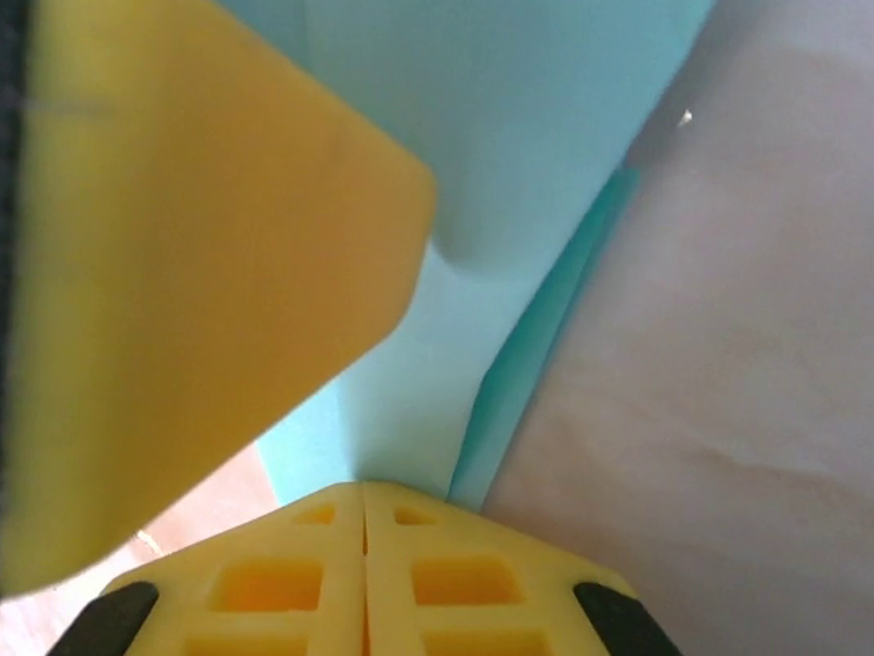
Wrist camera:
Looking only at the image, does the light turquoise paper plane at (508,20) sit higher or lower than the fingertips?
The light turquoise paper plane at (508,20) is higher in the image.
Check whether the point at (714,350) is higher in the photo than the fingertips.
Yes.
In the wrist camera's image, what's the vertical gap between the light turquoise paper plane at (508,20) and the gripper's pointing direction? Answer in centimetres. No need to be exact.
Go 7 centimetres up.
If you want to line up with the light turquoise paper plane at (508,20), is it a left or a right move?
I'd say right.
